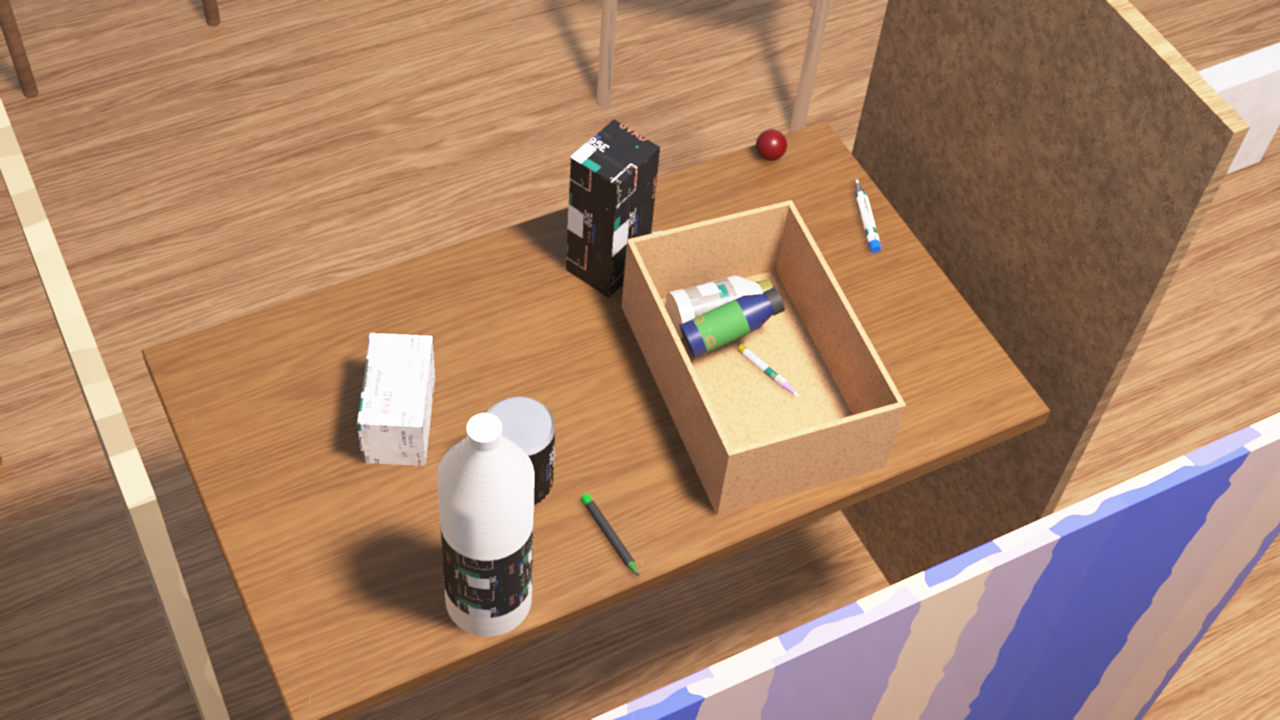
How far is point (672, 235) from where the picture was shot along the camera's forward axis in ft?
5.99

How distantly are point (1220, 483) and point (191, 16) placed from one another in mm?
2466

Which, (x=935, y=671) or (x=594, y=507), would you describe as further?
(x=594, y=507)

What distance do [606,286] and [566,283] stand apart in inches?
2.10

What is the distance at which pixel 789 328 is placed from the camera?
1.90 meters

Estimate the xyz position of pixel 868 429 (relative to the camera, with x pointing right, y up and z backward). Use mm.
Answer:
(240, -73, -1713)

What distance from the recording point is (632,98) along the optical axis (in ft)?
10.48

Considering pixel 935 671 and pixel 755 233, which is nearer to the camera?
pixel 935 671

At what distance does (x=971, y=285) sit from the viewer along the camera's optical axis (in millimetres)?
2050

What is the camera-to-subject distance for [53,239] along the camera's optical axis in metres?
1.31

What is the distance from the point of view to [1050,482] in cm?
203.8

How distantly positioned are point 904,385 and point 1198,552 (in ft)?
1.47

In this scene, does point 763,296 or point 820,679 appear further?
point 763,296

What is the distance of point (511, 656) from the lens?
8.098 feet

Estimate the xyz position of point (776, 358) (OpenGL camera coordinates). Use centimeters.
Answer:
(15.7, 0.2, -187.4)

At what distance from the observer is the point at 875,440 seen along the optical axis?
5.702 feet

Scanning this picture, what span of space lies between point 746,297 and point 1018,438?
470 mm
